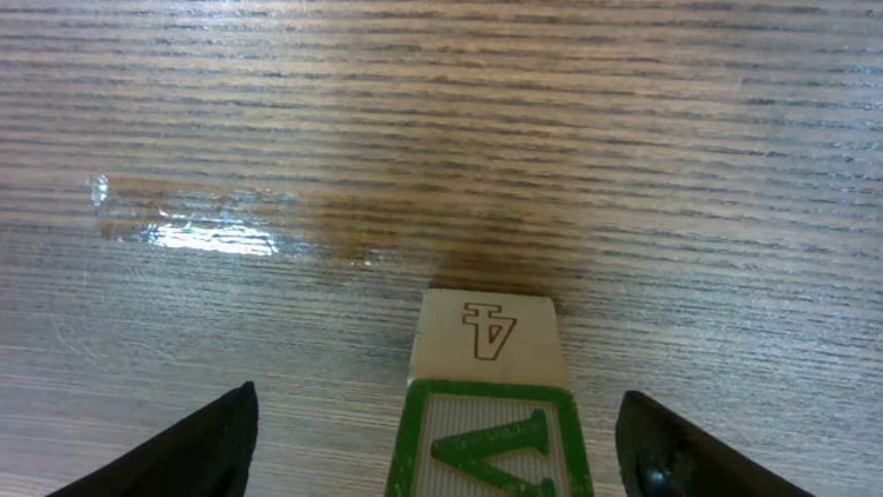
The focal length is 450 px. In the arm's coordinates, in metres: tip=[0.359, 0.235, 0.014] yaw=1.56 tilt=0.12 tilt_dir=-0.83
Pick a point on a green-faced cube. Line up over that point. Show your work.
Green-faced cube: pixel (490, 449)
Going straight down, the gripper lands at: (445, 334)
Error right in the image ≈ 0.010 m
Error up in the image ≈ 0.015 m, ignoring height (the point only appears below the landing spot because of the viewpoint)
Image right, in the arm's axes = (cos(yaw), sin(yaw)) = (cos(1.56), sin(1.56)) = (0.011, 1.000)
Image up, in the arm's axes = (-sin(yaw), cos(yaw)) = (-1.000, 0.011)
Move = error right × image right + error up × image up = 0.010 × (0.011, 1.000) + 0.015 × (-1.000, 0.011) = (-0.015, 0.010) m
New position = tip + move = (0.359, 0.235) + (-0.015, 0.010) = (0.344, 0.245) m
Length of the move = √((-0.015)² + 0.010²) = 0.018 m
Lined up to begin with (within 0.02 m)? 0.018 < 0.02, so yes
